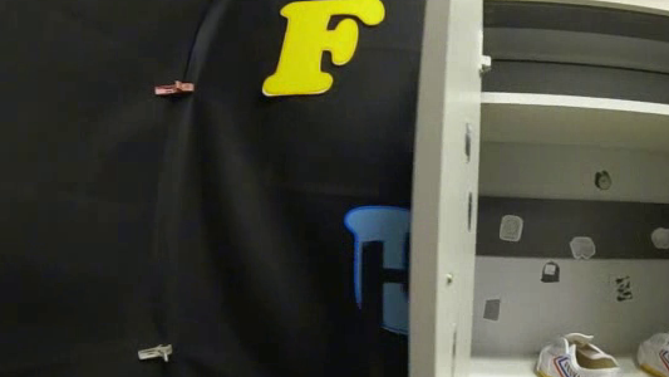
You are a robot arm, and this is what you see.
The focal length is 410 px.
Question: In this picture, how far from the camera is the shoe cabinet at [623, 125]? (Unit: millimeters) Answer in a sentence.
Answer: By my estimate, the shoe cabinet at [623, 125] is 444 mm from the camera.

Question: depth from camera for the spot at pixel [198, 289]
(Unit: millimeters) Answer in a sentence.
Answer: The spot at pixel [198, 289] has a depth from the camera of 938 mm.

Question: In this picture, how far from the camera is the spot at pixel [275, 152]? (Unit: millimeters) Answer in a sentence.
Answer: Measured from the camera, the spot at pixel [275, 152] is 959 mm away.

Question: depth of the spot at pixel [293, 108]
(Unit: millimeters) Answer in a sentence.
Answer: The spot at pixel [293, 108] has a depth from the camera of 963 mm.

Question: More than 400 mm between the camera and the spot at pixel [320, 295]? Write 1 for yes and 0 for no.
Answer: 1

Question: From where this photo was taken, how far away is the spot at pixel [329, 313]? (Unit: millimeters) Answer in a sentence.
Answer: The estimated depth of the spot at pixel [329, 313] from the camera is 896 mm.

